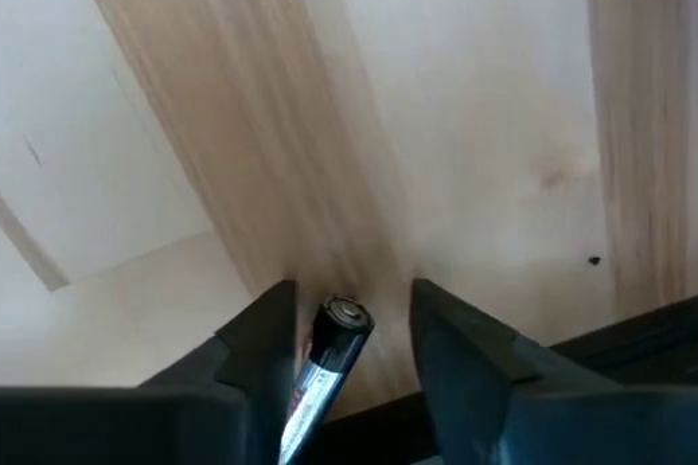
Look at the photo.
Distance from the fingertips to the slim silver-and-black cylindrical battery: 11 mm.
